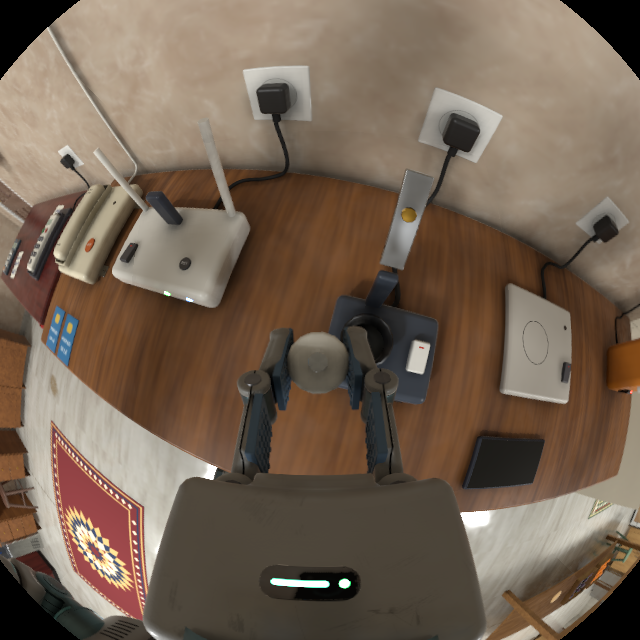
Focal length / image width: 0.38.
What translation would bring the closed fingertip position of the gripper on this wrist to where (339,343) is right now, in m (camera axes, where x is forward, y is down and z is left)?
(-0.014, -0.010, -0.011)

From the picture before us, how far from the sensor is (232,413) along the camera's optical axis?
0.239 meters

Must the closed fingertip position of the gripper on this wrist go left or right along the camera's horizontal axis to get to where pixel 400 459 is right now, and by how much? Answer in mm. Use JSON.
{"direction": "right", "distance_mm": 29}

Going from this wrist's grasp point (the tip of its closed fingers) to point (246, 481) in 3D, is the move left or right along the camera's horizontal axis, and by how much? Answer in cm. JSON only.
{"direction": "left", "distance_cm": 2.1}

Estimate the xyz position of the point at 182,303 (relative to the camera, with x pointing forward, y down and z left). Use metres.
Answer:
(0.272, -0.021, 0.175)

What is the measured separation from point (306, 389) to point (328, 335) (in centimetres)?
2.9

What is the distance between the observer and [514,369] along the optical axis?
226 millimetres

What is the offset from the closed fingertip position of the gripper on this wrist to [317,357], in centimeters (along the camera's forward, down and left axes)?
(-1.7, -0.3, 0.0)

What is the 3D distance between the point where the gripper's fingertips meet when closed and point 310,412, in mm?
128

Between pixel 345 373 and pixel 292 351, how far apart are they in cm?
2.9

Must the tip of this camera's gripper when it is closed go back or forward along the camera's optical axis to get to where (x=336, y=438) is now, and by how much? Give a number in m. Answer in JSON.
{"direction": "forward", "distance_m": 0.096}

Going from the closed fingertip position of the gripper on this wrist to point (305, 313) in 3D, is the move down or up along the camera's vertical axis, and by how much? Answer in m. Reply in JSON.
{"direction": "up", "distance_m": 0.029}

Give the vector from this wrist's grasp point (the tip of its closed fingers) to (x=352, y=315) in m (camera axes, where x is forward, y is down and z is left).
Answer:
(0.093, -0.026, -0.032)

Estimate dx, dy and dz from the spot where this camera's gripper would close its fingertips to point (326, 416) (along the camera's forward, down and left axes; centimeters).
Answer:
(10.2, 7.9, -0.8)

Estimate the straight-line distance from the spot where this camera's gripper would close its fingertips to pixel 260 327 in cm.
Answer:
14.4

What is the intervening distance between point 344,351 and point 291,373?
2.9 centimetres

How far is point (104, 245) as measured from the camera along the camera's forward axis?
0.919 ft

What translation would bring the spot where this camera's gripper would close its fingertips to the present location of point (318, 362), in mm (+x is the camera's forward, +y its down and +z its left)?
(-18, -1, 0)

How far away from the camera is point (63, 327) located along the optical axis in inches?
10.60

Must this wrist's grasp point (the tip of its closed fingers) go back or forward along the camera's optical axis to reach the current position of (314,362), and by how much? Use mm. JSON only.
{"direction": "back", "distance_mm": 18}
